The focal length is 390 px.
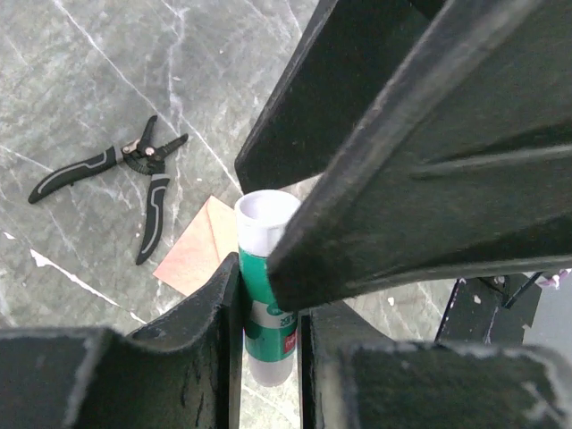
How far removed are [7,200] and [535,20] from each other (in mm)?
458

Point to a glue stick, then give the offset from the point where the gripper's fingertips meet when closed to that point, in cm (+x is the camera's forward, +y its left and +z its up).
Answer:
(256, 278), offset (-3.8, 0.4, 0.0)

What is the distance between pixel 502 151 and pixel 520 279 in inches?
22.33

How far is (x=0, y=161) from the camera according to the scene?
39.6 cm

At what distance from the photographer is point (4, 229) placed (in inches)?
14.84

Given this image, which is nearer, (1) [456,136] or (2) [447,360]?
(2) [447,360]

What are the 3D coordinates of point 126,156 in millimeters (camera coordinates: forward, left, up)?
(429, 177, 64)

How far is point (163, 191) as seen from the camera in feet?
1.403

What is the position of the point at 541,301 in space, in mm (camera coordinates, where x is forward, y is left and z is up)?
(540, -365, -125)

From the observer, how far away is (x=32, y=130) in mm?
416

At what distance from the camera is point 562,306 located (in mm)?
550

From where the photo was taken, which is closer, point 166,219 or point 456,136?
point 456,136

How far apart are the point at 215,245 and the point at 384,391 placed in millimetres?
409

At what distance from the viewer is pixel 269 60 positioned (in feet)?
1.779

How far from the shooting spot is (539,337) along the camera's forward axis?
0.518 metres

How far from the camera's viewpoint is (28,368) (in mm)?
32

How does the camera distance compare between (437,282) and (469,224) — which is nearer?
(469,224)
